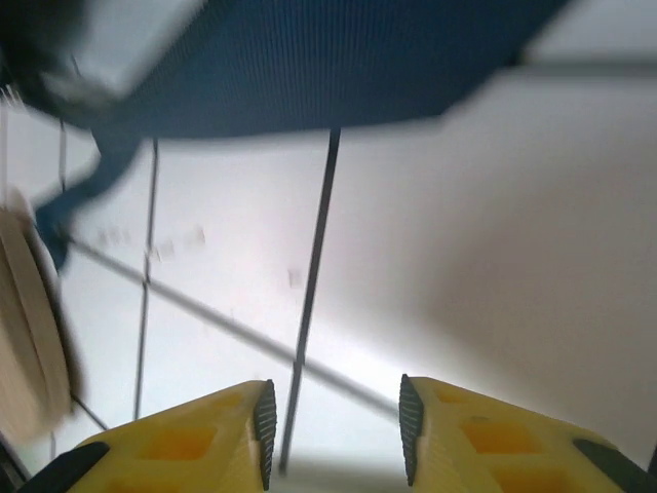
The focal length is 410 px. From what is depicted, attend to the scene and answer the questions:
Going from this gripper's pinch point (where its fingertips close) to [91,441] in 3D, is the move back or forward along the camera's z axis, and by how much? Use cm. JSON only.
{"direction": "back", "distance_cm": 2.8}

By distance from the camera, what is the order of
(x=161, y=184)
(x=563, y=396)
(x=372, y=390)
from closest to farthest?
(x=563, y=396)
(x=372, y=390)
(x=161, y=184)

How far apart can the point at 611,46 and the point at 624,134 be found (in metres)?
0.02

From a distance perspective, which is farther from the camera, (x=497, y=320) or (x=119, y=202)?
(x=119, y=202)

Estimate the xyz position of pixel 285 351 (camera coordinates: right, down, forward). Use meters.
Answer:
(-0.015, 0.037, 0.148)

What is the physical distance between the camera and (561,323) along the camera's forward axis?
0.314ft

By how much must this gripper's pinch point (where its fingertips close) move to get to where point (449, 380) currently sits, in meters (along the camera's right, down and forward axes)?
(0.032, 0.002, 0.019)

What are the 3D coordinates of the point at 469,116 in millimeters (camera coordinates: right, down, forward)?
(37, -35, 105)

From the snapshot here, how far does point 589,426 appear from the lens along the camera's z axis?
9.4cm

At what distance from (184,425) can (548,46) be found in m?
0.11

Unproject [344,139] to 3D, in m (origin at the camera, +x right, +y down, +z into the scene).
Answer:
(0.005, -0.035, 0.127)

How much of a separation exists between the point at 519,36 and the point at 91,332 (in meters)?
0.25

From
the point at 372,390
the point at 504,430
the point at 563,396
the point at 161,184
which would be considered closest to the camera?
the point at 504,430

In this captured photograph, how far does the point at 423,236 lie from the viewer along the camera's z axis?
114 millimetres

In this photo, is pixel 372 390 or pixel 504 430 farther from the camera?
pixel 372 390

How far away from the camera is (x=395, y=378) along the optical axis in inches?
4.82

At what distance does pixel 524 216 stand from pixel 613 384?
1.68 inches

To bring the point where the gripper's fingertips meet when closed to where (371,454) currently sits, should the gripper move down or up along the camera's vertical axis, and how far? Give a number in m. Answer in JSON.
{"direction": "down", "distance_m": 0.031}

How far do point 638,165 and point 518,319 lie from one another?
0.140 feet

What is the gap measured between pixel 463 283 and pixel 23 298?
267 millimetres

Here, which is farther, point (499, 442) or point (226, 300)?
point (226, 300)

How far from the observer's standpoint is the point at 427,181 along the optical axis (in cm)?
11.3

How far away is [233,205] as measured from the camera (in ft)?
0.52

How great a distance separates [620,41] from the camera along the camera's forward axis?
85mm

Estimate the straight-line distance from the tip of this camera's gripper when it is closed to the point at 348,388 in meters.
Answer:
0.04

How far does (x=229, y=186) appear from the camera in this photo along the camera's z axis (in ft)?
0.52

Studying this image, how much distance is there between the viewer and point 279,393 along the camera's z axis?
0.15 metres
